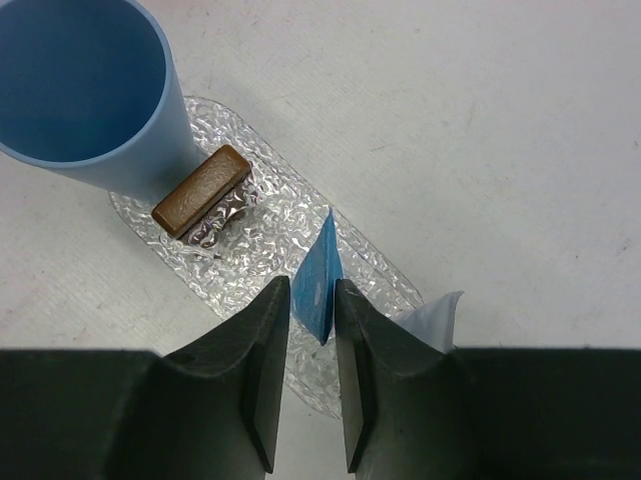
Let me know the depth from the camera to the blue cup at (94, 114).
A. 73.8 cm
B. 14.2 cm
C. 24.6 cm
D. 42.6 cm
C. 24.6 cm

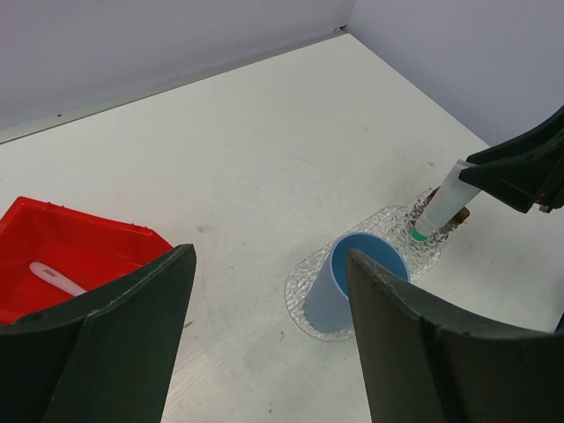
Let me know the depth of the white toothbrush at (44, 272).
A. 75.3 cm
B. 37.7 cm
B. 37.7 cm

